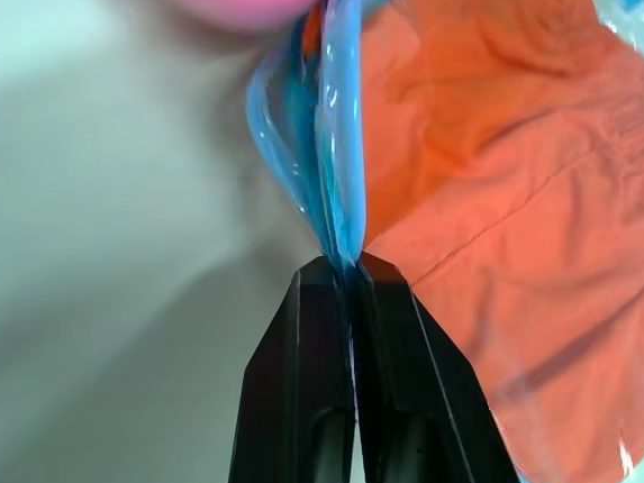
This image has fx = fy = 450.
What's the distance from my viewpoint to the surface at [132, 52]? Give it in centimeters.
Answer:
approximately 11.5 cm
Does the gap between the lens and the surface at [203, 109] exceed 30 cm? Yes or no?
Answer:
no
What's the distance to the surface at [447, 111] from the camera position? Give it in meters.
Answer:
approximately 0.152 m
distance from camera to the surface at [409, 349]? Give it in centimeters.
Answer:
approximately 6.7 cm
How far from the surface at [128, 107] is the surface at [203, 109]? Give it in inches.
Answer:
approximately 0.8 in
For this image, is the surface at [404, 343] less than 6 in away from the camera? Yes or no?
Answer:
yes
